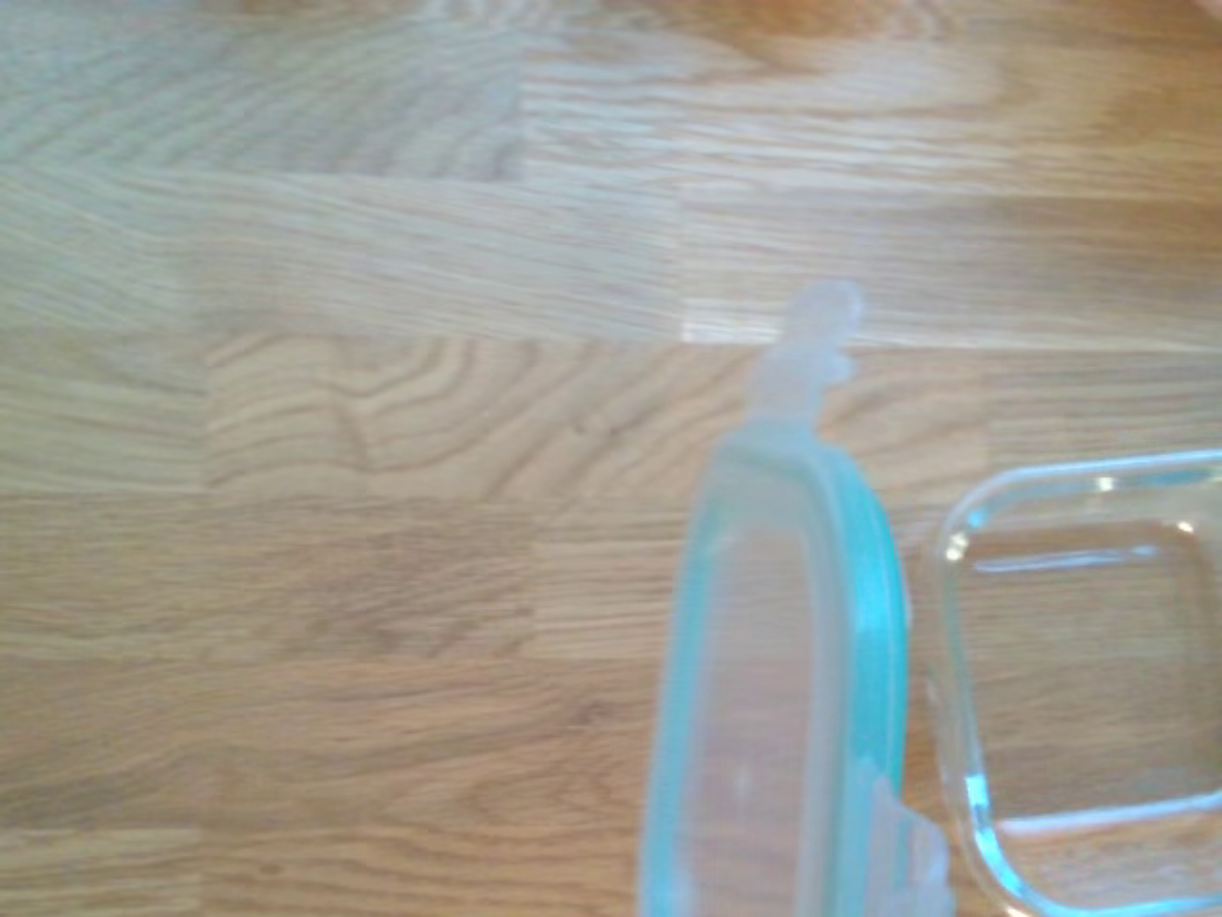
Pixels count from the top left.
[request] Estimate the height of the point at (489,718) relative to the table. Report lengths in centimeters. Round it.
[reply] 0cm.
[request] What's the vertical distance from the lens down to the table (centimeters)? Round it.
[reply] 37cm.
